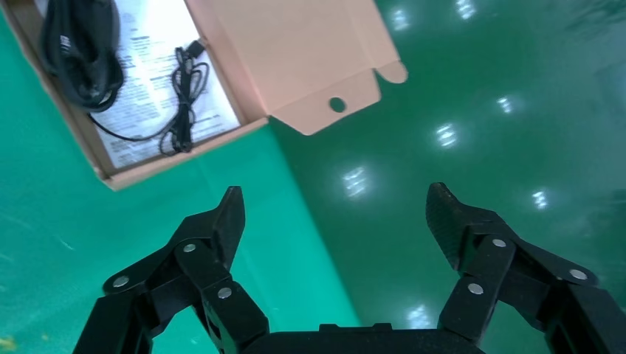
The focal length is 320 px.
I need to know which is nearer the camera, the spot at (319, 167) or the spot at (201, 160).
That's the spot at (201, 160).
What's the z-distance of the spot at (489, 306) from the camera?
I'd estimate 0.077 m.
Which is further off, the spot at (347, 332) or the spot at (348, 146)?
the spot at (348, 146)
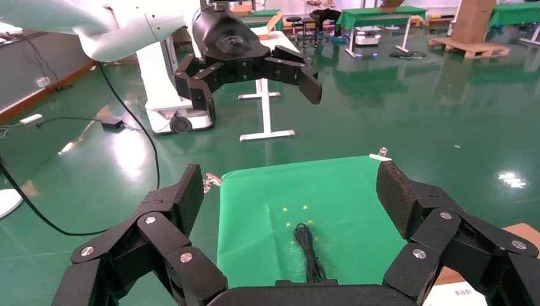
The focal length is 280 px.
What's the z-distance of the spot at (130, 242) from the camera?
I'd estimate 0.096 m.
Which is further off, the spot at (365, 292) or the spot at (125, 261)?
the spot at (125, 261)
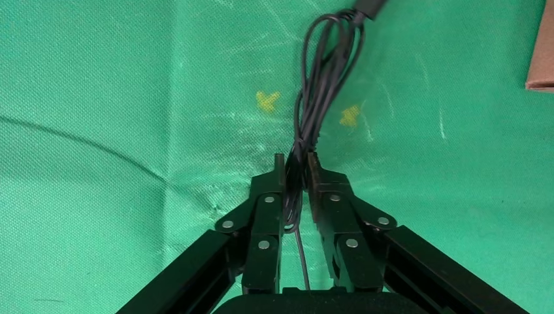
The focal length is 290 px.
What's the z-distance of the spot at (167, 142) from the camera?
I'd estimate 0.174 m.
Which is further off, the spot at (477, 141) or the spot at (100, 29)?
the spot at (477, 141)
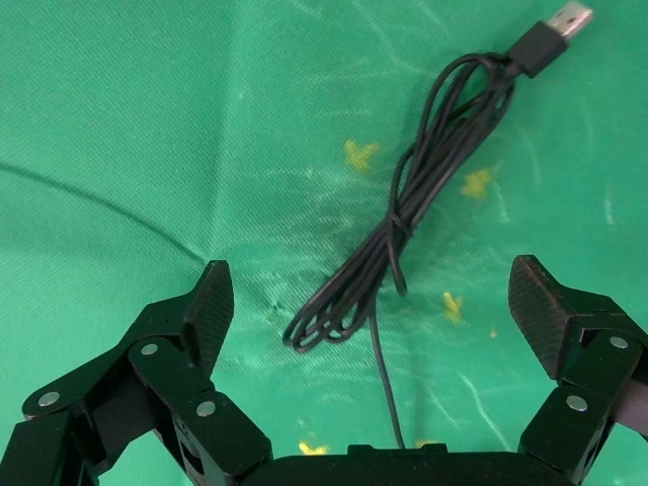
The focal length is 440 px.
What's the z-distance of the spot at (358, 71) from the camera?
I'd estimate 0.183 m.
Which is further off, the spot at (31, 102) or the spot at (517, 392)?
the spot at (517, 392)
